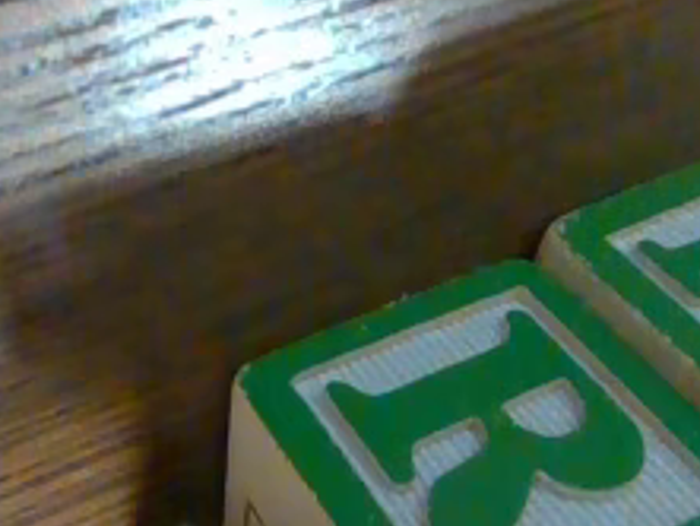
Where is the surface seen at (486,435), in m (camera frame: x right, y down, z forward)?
(0.010, 0.013, 0.078)

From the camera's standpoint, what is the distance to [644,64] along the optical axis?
85 mm

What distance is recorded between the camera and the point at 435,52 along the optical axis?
70 millimetres

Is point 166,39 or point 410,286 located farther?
point 410,286

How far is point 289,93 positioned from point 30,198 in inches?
0.69

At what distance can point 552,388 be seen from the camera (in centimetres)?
8.1

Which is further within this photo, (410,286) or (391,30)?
(410,286)

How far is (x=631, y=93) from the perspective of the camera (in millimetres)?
87

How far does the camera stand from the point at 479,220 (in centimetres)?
8.6

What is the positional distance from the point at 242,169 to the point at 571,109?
1.18 inches

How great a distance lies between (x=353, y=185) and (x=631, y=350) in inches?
1.07

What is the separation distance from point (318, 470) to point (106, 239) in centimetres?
2.3

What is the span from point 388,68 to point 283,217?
0.01 m

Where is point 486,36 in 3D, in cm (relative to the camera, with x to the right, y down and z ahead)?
(0.9, -1.5, 7.2)

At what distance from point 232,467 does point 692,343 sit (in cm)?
3.7

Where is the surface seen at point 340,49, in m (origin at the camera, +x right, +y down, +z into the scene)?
(-0.001, -0.013, 0.065)

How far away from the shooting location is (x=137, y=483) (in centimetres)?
8.3

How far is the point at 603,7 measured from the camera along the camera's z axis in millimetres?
77

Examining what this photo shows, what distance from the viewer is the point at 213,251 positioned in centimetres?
7.0

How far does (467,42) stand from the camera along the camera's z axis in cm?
7.1
